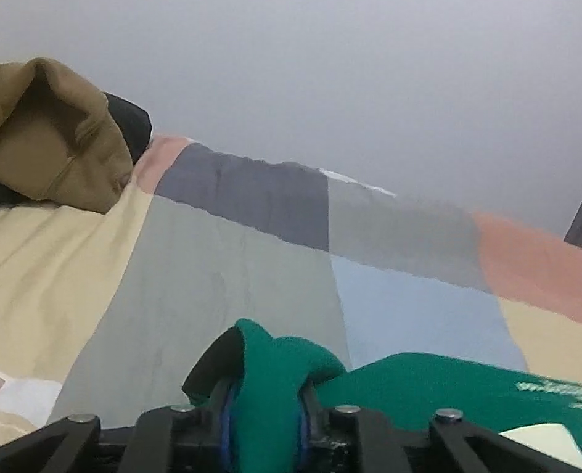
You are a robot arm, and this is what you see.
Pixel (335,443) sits 9.5 centimeters from the camera.
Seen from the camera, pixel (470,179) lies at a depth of 152.3 centimeters.
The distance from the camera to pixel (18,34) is 126.7 centimeters.
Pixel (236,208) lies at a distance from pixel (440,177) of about 125.2 centimeters.
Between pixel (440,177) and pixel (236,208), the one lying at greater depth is pixel (440,177).
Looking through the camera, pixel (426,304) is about 36.9 centimeters away.
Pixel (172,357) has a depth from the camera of 25.5 centimeters.
